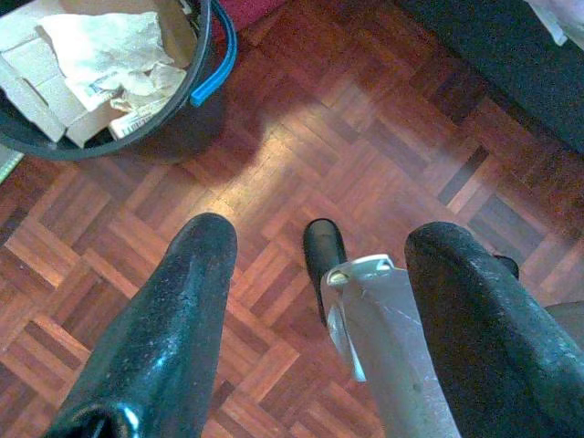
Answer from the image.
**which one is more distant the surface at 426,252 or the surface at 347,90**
surface at 347,90

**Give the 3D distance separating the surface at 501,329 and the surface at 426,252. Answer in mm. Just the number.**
32

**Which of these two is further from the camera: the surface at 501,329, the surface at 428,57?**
surface at 428,57

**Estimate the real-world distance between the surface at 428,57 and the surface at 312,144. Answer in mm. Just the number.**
257

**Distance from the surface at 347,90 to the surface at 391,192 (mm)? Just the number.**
197

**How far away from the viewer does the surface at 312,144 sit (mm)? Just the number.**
649

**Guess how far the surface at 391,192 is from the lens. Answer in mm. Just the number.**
652

